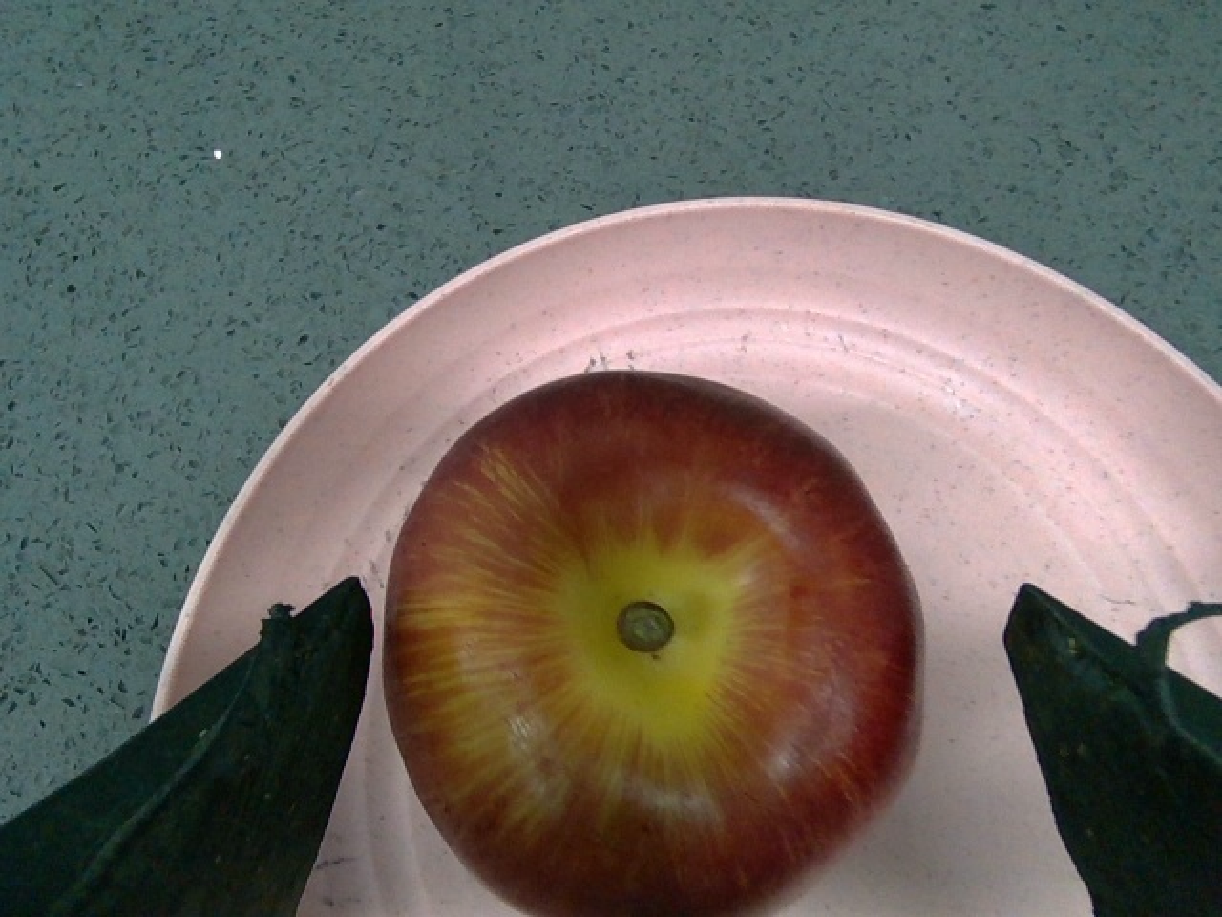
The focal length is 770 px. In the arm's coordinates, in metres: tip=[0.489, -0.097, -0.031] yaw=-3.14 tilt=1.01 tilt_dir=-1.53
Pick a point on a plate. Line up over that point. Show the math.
Plate: pixel (917, 365)
Where the gripper would land: (687, 609)
Error right in the image ≈ 0.056 m
Error up in the image ≈ 0.069 m
Image right, in the arm's axes = (cos(yaw), sin(yaw)) = (cos(-3.14), sin(-3.14)) = (-1.000, -0.002)
Image up, in the arm's axes = (-sin(yaw), cos(yaw)) = (0.002, -1.000)
Move = error right · image right + error up · image up = 0.056 · (-1.000, -0.002) + 0.069 · (0.002, -1.000) = (-0.056, -0.069) m
New position = tip + move = (0.489, -0.097) + (-0.056, -0.069) = (0.433, -0.166) m
Distance to move = √((-0.056)² + (-0.069)²) = 0.089 m
Lined up before the move (within 0.02 m)? 0.089 ≥ 0.02, so no
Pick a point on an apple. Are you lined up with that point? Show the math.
Apple: pixel (650, 747)
Where the gripper would land: (687, 609)
Error right in the image ≈ -0.005 m
Error up in the image ≈ -0.019 m
Image right, in the arm's axes = (cos(yaw), sin(yaw)) = (cos(-3.14), sin(-3.14)) = (-1.000, -0.002)
Image up, in the arm's axes = (-sin(yaw), cos(yaw)) = (0.002, -1.000)
Move = error right · image right + error up · image up = -0.005 · (-1.000, -0.002) + (-0.019) · (0.002, -1.000) = (0.005, 0.019) m
New position = tip + move = (0.489, -0.097) + (0.005, 0.019) = (0.494, -0.078) m
Distance to move = √(0.005² + 0.019²) = 0.01965 m
Lined up (within 0.02 m)? 0.01965 < 0.02, so yes
